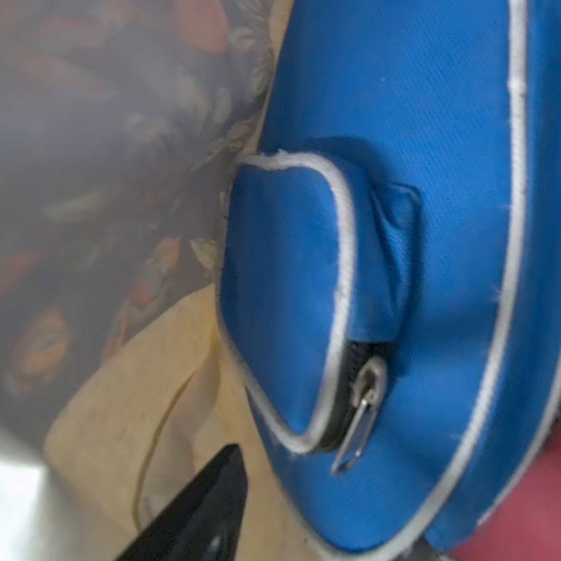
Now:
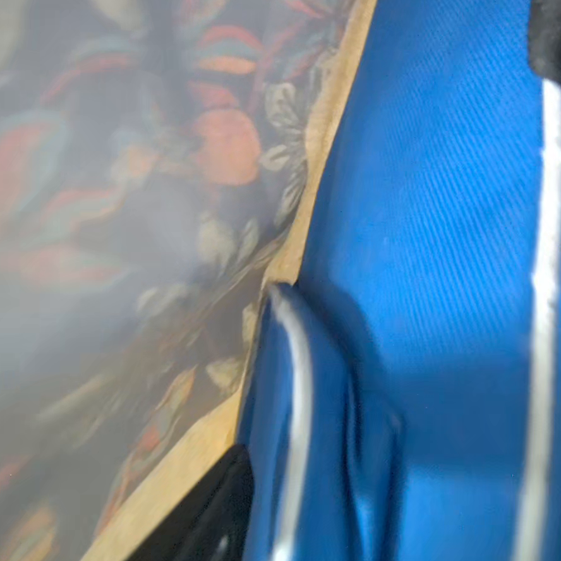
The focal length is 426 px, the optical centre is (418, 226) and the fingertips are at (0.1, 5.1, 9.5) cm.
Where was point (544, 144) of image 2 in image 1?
out of view
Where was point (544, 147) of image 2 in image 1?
out of view
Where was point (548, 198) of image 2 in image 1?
[514, 29]
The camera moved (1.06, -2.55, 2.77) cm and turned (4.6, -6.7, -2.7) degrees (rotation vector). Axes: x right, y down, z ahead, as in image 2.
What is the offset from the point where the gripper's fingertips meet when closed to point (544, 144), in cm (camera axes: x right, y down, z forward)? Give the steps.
In image 1: out of view, so can't triangulate
Estimated depth ~ 8.2 cm
Right of the camera = (x - centre x) * depth / focal length = (544 - 418) * 8.2 / 426 = 2.4 cm
Down from the camera = (y - centre y) * depth / focal length = (144 - 226) * 8.2 / 426 = -1.6 cm
Offset = (right, down, depth) - fingertips = (2.4, -1.6, 8.2) - (0.1, 5.1, 9.5) = (2.3, -6.7, -1.3) cm
Between the fingers? no
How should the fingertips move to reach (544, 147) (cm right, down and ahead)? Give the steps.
In image 1: out of view, so can't triangulate
Estimated depth ~ 8.2 cm
Right of the camera = (x - centre x) * depth / focal length = (544 - 418) * 8.2 / 426 = 2.4 cm
Down from the camera = (y - centre y) * depth / focal length = (147 - 226) * 8.2 / 426 = -1.5 cm
Offset = (right, down, depth) - fingertips = (2.4, -1.5, 8.2) - (0.1, 5.1, 9.5) = (2.3, -6.6, -1.3) cm
Between the fingers? no
